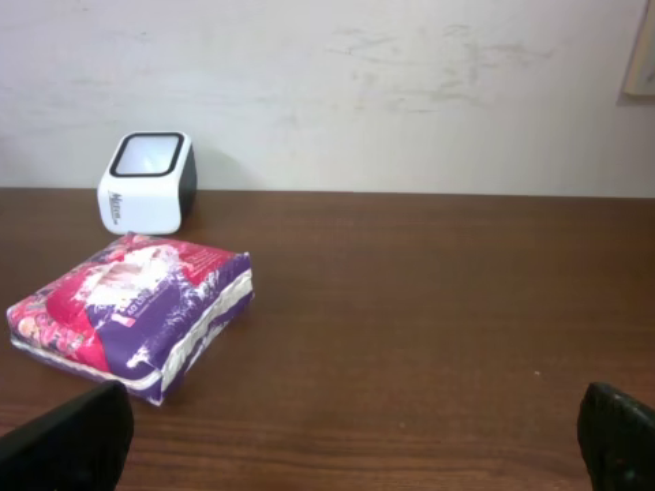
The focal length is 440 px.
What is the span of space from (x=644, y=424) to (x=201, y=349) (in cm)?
29.8

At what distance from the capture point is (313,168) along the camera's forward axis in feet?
2.01

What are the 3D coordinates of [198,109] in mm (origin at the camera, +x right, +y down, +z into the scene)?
(-167, -177, 583)

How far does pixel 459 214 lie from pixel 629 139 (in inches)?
9.66

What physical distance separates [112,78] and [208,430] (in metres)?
0.48

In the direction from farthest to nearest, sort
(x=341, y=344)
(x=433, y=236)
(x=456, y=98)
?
(x=456, y=98)
(x=433, y=236)
(x=341, y=344)

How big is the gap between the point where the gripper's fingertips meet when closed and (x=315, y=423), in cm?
21.4

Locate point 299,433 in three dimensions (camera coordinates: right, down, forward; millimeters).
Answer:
(-18, 121, 286)

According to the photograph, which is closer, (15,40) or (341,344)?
(341,344)

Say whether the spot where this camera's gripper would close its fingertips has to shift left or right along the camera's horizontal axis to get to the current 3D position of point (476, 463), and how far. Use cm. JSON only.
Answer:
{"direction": "right", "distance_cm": 8.6}

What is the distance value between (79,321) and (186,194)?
10.51 inches

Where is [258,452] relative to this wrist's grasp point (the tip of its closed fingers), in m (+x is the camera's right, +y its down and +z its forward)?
(-0.047, 0.093, 0.180)

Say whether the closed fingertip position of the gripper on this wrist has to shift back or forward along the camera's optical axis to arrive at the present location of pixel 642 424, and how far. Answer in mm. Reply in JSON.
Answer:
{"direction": "back", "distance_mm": 23}

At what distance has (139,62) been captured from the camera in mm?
558

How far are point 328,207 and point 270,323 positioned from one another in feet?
0.78

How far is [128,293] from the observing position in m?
0.32

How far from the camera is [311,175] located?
2.024 ft

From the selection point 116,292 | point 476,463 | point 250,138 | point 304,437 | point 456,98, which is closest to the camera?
point 476,463

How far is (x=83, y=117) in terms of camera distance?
60.1cm

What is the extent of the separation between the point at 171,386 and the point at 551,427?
0.25 m

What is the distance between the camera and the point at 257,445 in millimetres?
280

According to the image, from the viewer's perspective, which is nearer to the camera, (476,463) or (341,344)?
(476,463)

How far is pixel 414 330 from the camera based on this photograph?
14.54 inches

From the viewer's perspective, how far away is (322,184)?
2.044ft

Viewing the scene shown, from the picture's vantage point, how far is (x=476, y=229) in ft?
1.71

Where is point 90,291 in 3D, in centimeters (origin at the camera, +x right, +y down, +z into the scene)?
(-16.7, 3.2, 32.0)

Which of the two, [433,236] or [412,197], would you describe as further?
[412,197]
